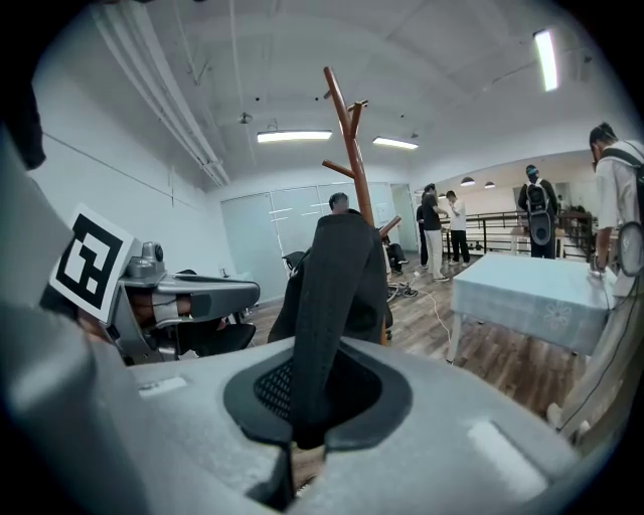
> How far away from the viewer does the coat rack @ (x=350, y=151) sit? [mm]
342
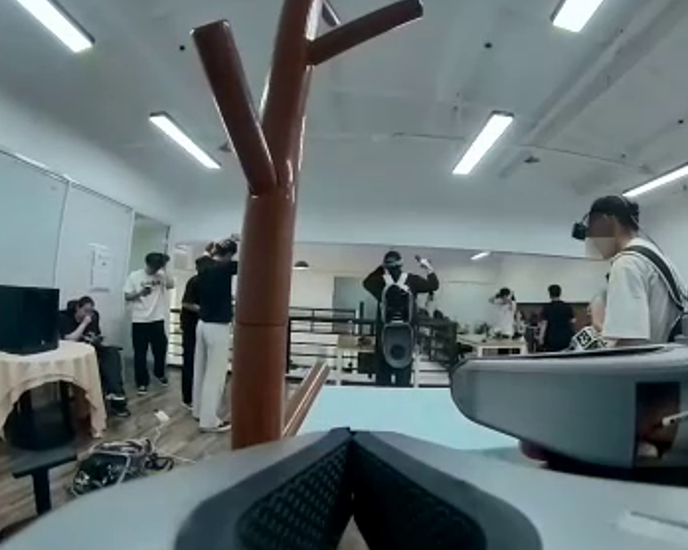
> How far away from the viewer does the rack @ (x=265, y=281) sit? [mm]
165
